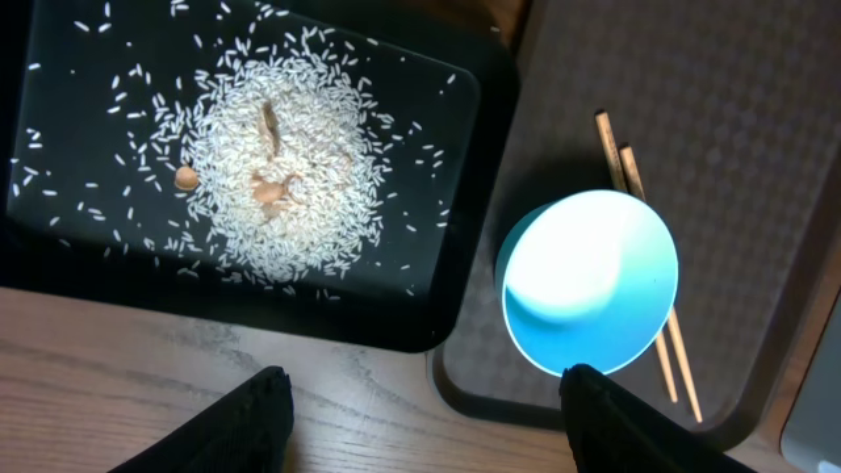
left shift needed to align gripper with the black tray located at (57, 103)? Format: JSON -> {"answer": true}
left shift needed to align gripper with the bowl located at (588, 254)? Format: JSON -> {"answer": false}
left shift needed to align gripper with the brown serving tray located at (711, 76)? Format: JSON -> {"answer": false}
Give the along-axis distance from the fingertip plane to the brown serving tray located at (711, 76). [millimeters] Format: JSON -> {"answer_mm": 258}
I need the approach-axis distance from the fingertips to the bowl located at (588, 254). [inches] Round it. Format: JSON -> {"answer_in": 8}
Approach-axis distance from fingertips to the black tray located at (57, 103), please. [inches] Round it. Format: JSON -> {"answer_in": 7}
